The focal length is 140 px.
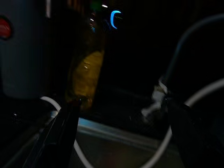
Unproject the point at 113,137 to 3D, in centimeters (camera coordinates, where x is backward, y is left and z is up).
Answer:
(-33.7, -0.3, -13.5)

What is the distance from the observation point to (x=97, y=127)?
1.113 ft

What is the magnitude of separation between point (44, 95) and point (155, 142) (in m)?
0.30

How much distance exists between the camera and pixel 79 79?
1.203 ft

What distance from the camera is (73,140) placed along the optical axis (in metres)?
0.08

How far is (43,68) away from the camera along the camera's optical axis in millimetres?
326

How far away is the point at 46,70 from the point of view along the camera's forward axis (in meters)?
0.33

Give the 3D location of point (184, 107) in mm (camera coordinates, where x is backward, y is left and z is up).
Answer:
(-87, -45, -16)

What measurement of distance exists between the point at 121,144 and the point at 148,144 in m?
0.07

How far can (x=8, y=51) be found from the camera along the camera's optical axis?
0.952 ft

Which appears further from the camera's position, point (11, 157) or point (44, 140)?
point (11, 157)

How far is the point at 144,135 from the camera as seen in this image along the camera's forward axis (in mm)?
348

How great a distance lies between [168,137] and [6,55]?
0.40m

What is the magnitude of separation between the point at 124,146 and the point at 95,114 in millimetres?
104

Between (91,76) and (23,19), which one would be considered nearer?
(23,19)

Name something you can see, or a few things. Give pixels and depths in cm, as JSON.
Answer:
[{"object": "yellow soap bottle", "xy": [84, 75], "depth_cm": 36.1}]

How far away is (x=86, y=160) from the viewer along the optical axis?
12.40 inches

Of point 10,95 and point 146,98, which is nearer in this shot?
point 10,95
